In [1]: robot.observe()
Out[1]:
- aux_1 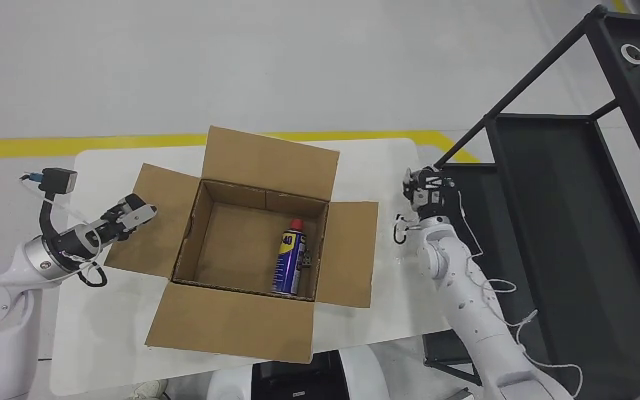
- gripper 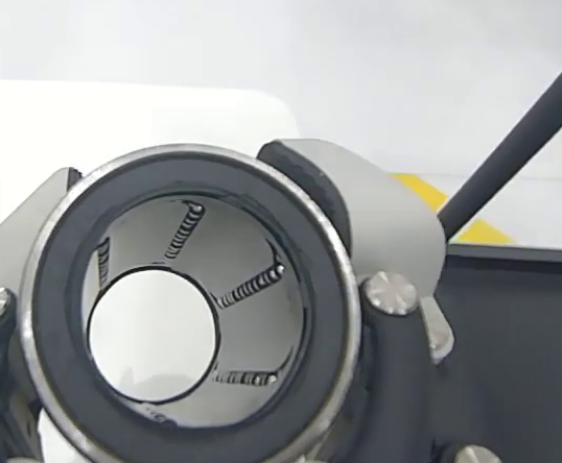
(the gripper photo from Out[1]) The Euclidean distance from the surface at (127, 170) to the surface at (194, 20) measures 142 cm.
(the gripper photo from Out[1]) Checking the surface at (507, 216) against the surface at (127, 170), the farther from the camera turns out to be the surface at (507, 216).
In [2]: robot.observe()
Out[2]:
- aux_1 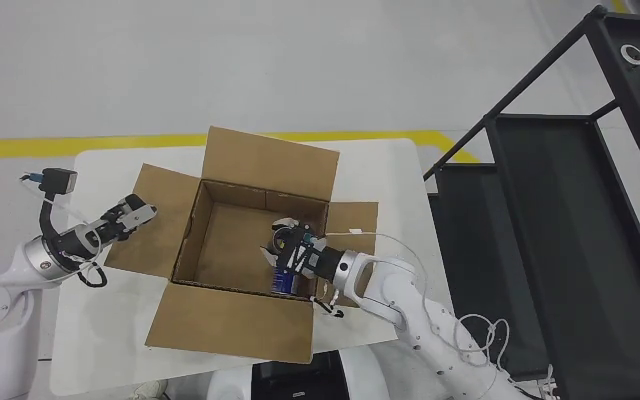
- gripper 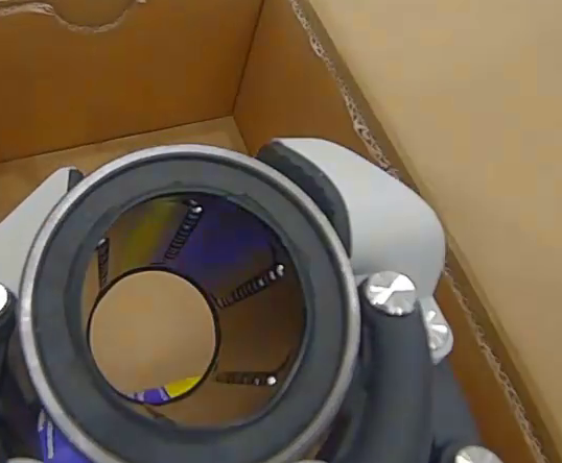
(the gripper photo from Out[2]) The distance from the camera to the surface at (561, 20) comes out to 26 cm.
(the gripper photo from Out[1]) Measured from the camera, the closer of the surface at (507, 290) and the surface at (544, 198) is the surface at (507, 290).
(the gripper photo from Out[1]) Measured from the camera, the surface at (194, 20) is 136 cm away.
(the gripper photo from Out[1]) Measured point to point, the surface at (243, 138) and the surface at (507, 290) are 39 cm apart.
